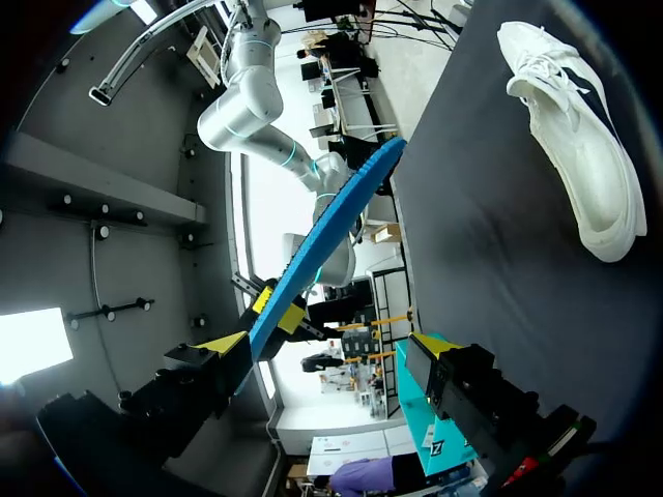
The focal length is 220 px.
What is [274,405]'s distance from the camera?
3.170m

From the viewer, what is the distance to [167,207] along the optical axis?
6.619ft

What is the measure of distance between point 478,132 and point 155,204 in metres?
2.693

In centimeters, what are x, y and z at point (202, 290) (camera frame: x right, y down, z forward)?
(-198.0, 57.1, 297.5)

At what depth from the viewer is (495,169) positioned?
0.924 feet

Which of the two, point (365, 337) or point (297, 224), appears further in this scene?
point (297, 224)

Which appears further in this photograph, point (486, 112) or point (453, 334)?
point (453, 334)

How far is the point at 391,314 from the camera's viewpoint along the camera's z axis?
128.10 inches

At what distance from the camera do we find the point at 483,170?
320 mm

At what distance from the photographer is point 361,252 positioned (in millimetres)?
3305

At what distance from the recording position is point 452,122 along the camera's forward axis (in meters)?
0.369

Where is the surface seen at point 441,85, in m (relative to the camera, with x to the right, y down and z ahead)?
(0.259, -0.389, 0.341)

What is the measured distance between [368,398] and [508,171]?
3741mm

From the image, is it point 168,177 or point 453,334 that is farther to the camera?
point 168,177

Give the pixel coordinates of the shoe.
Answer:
[575,136]

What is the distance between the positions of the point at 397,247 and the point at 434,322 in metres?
2.688

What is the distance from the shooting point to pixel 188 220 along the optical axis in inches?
98.12

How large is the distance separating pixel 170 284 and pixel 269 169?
7.874 ft
